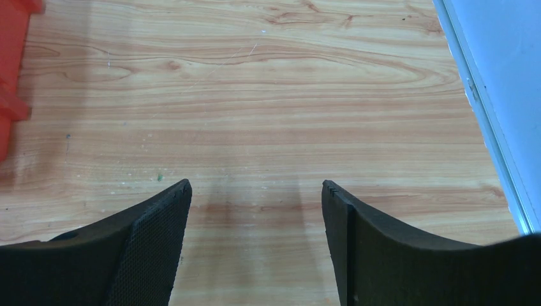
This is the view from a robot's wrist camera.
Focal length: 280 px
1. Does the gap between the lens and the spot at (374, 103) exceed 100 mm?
Yes.
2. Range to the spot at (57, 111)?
185 mm.
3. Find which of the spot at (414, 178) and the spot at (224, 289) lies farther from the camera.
The spot at (414, 178).
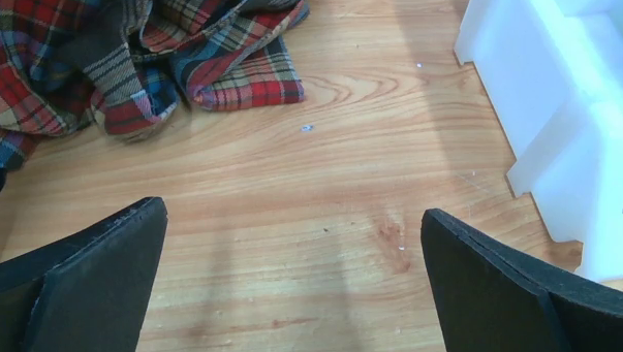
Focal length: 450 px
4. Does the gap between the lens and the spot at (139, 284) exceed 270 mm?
No.
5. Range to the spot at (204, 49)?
255 mm.
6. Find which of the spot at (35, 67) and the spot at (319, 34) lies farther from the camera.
The spot at (319, 34).
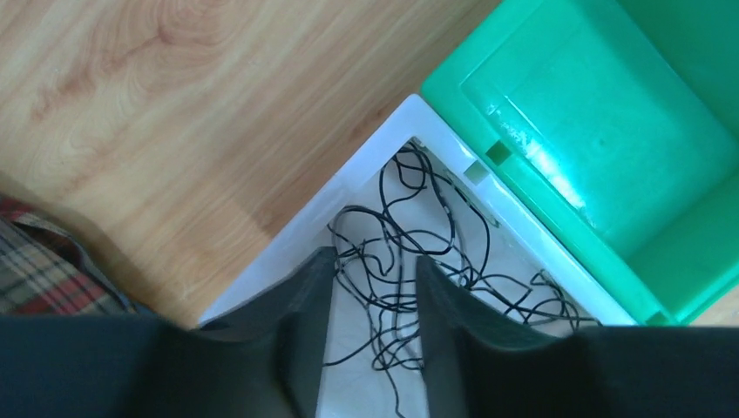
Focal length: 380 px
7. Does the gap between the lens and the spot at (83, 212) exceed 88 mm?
Yes.
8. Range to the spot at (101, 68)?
202 mm.
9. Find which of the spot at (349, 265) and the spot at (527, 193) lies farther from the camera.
The spot at (349, 265).
